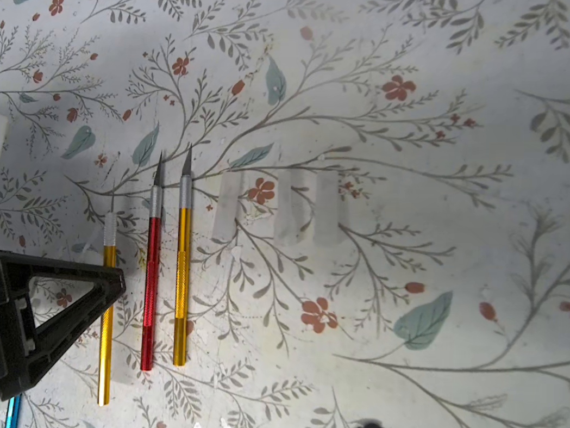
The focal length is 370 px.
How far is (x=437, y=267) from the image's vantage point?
0.215 m

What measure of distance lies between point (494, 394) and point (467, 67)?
0.153m

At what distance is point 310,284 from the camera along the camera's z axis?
0.723 ft

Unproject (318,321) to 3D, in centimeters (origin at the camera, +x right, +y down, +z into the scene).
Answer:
(1.6, 5.7, 21.6)

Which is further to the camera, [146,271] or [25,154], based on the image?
[25,154]

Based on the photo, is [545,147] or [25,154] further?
[25,154]

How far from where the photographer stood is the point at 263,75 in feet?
0.811

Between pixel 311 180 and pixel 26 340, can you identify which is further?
pixel 311 180

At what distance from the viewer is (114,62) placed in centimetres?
26.6

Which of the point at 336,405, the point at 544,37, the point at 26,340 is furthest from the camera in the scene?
the point at 544,37

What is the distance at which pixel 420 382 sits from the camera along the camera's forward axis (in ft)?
0.676

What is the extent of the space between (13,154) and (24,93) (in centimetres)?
5.2

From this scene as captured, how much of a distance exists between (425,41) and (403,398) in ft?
0.585

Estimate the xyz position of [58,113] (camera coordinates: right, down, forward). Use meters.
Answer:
(-0.183, -0.078, 0.266)

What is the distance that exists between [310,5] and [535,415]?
233 mm

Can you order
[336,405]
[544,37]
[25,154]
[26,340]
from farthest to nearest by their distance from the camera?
[25,154] → [544,37] → [336,405] → [26,340]

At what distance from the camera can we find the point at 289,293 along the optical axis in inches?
8.69

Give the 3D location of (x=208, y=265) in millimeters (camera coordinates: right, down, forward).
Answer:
(-49, 31, 229)

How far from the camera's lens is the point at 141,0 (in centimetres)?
27.3

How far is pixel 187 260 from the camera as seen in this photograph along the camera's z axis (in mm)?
226

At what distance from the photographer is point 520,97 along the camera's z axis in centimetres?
22.6

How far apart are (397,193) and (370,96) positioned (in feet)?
0.179
